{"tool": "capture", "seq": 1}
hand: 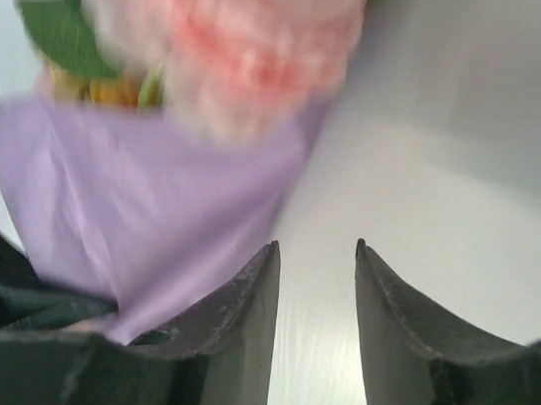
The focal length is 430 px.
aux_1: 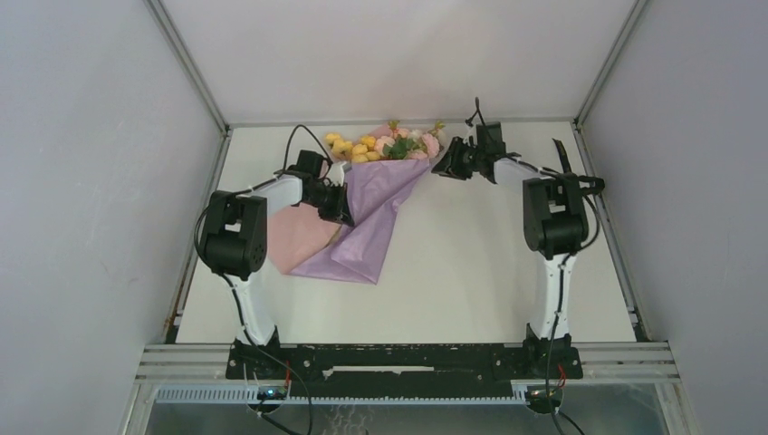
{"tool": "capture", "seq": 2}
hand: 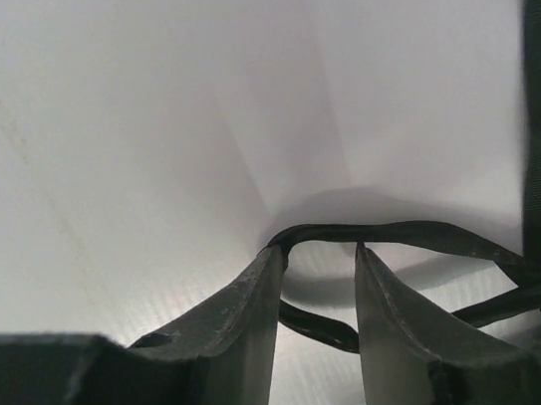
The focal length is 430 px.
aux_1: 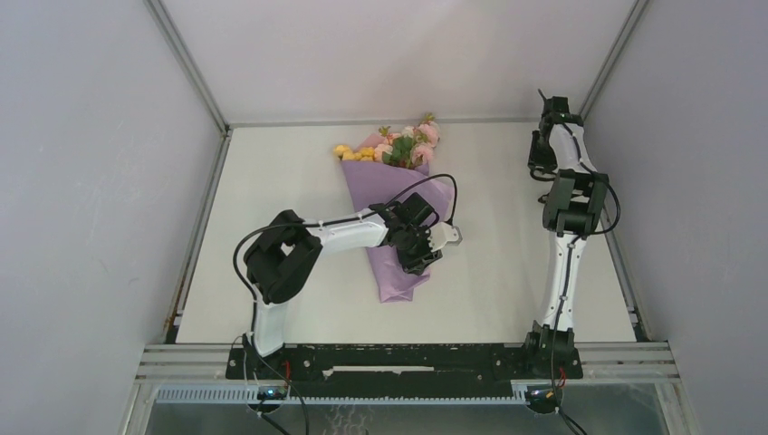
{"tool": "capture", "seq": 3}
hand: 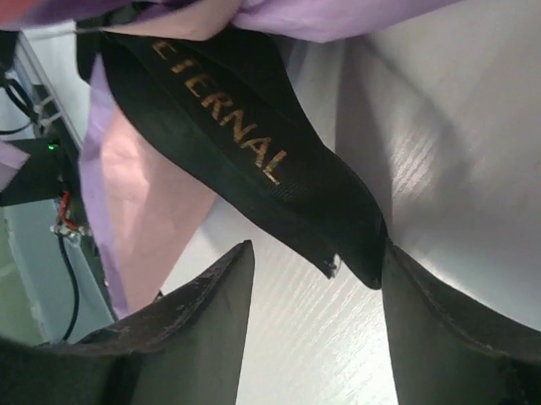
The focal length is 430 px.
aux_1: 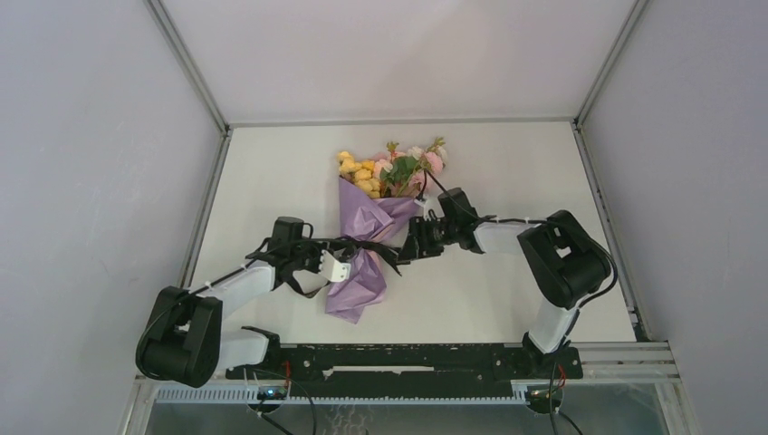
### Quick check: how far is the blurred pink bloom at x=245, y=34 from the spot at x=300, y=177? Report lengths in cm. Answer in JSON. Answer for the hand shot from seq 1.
{"answer_cm": 10.8}

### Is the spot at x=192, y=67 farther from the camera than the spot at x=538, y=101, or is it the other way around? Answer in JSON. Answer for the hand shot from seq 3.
{"answer": "spot at x=192, y=67"}

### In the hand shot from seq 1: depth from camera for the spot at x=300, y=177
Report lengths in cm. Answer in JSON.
{"answer_cm": 22.2}

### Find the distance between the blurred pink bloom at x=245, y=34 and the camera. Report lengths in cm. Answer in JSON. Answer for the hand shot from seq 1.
{"answer_cm": 12.2}

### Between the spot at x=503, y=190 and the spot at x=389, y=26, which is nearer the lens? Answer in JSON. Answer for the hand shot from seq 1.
{"answer": "spot at x=503, y=190"}

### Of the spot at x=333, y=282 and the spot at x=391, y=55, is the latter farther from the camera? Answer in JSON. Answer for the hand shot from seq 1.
{"answer": false}

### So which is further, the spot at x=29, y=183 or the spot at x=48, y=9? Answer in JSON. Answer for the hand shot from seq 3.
{"answer": "spot at x=29, y=183"}

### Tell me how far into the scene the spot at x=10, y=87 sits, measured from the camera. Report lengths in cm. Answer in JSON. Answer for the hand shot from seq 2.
{"answer_cm": 13.2}

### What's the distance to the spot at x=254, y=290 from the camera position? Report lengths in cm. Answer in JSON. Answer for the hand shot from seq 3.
{"answer_cm": 24.4}

